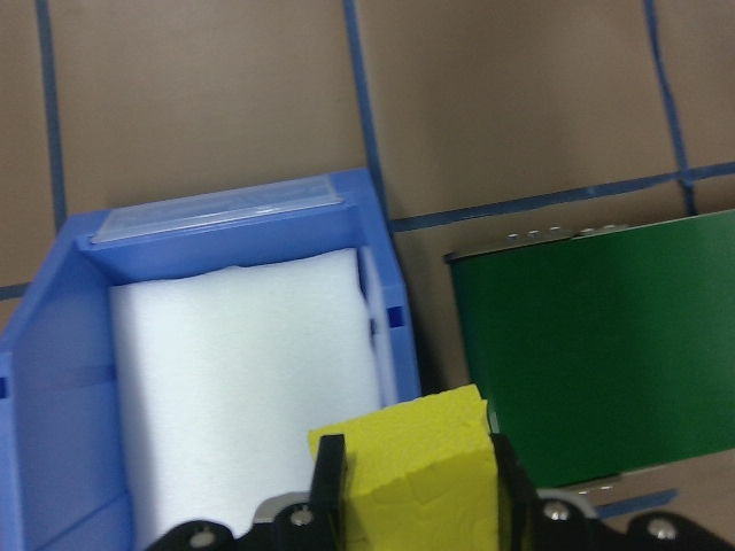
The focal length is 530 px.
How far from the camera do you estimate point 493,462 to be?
5.09 inches

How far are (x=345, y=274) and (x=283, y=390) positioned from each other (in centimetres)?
8.9

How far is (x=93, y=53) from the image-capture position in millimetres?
416

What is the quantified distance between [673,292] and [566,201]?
0.364 feet

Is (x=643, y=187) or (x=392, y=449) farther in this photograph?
(x=643, y=187)

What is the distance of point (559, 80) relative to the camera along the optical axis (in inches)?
16.79

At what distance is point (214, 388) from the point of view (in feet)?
1.166

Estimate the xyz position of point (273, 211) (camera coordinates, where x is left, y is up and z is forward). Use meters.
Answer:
(0.062, 0.041, 0.338)

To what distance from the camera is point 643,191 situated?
1.376ft

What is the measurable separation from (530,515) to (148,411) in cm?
30.3

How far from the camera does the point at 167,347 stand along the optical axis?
35.8 centimetres

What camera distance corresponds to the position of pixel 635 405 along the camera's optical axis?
0.329 m

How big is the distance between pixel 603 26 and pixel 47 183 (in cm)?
45.6

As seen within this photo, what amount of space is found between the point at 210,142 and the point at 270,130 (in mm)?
47

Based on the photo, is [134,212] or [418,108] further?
[418,108]

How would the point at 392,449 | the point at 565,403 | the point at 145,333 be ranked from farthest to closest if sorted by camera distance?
the point at 145,333 → the point at 565,403 → the point at 392,449

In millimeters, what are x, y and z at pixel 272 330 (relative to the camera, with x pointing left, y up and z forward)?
(68, -37, 363)

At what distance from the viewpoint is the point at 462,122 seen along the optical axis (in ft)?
1.378

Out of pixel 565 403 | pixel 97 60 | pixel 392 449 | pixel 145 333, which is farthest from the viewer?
pixel 97 60

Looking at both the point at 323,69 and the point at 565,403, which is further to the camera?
the point at 323,69

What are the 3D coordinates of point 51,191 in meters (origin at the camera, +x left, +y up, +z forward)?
(0.243, 0.064, 0.402)

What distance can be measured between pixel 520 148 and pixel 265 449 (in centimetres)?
29.4

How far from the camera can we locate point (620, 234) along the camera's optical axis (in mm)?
342
